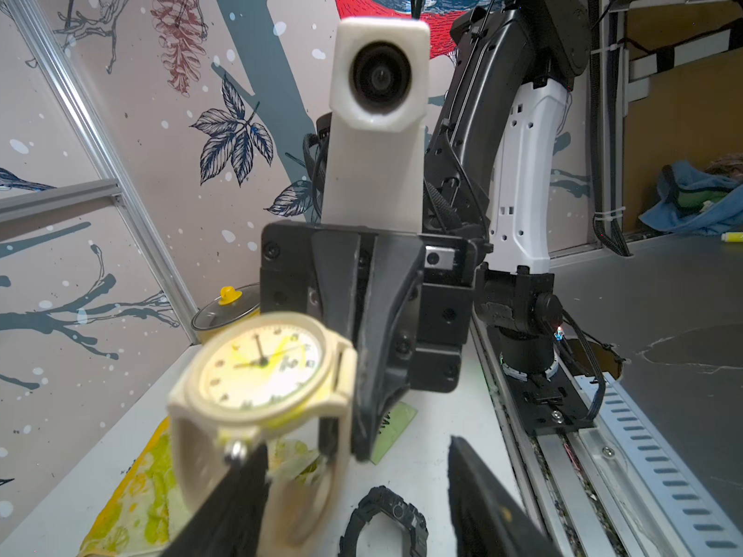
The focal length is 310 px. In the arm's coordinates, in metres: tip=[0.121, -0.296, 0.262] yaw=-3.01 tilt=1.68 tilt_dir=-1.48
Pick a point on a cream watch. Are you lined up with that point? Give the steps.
Cream watch: at (269, 376)
Going straight down, the gripper lands at: (356, 449)
Offset right in the picture ≈ -0.003 m
Offset up in the picture ≈ -0.019 m (as if seen from straight overhead; perspective puts the point's pixel above the landing spot)
Picture right, in the arm's axes = (cos(yaw), sin(yaw)) = (cos(-3.01), sin(-3.01)) = (-0.991, -0.131)
Picture up, in the arm's axes = (-sin(yaw), cos(yaw)) = (0.131, -0.991)
Move = offset right × picture right + offset up × picture up = -0.003 × (-0.991, -0.131) + (-0.019) × (0.131, -0.991) = (0.000, 0.019) m
Goal = tip + move = (0.121, -0.296) + (0.000, 0.019) = (0.121, -0.277) m
Length of the move = √(0.000² + 0.019²) = 0.019 m
Lined up (within 0.02 m)? 0.019 < 0.02, so yes
